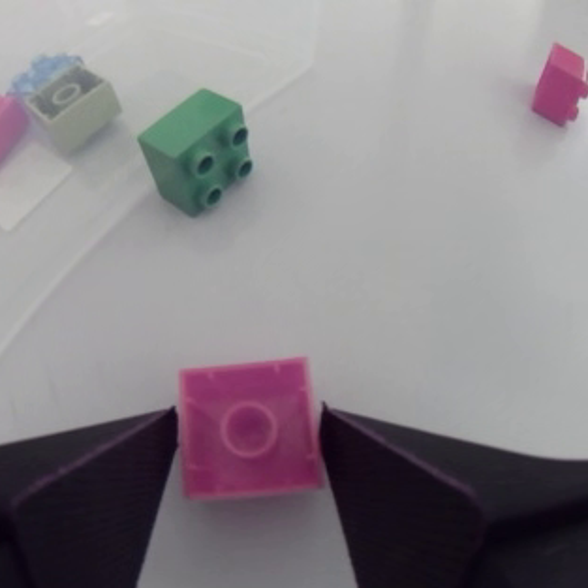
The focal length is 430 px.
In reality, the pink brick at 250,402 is 3.2cm wide.
